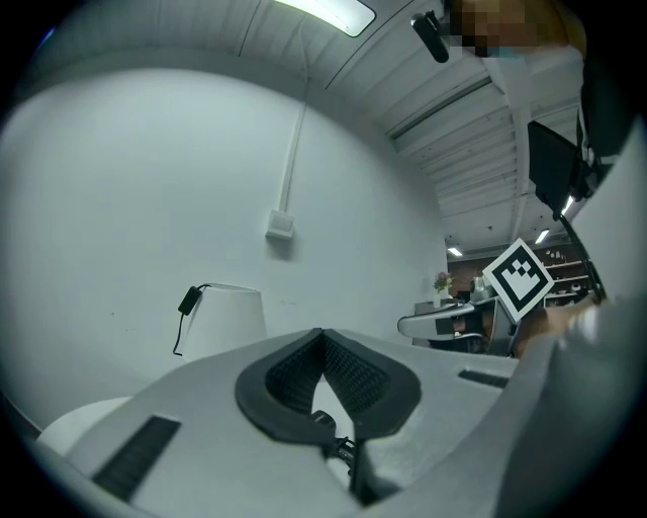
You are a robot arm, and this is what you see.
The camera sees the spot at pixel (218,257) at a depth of 42cm.
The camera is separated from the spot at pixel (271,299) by 50cm.
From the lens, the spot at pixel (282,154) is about 58cm away.
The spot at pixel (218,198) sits 43cm from the camera.
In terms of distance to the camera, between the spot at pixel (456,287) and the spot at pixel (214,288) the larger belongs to the spot at pixel (456,287).
